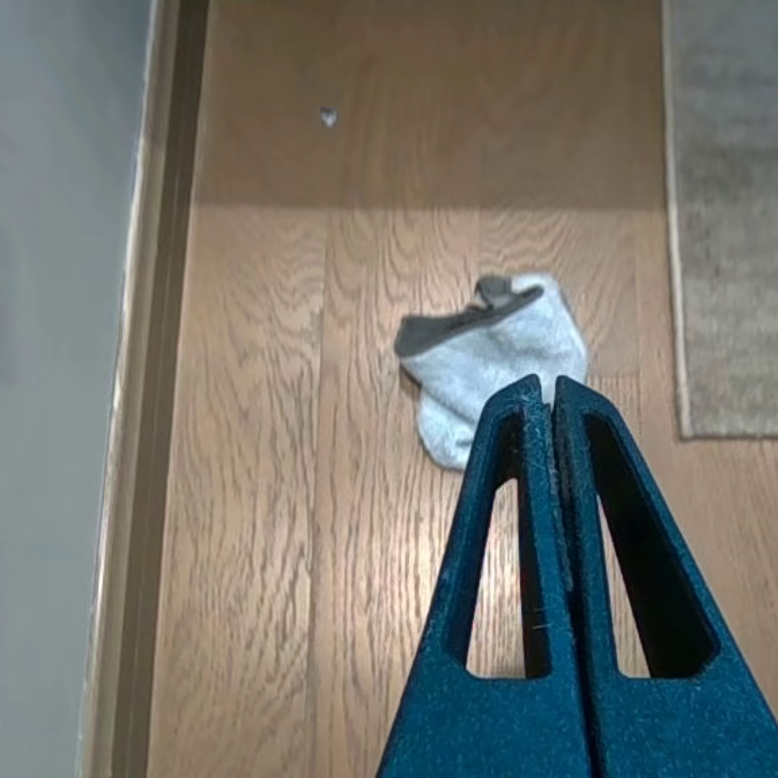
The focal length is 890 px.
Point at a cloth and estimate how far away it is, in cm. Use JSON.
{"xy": [484, 353], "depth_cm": 64.3}
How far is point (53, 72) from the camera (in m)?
0.530
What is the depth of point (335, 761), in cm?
64.9
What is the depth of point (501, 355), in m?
0.641
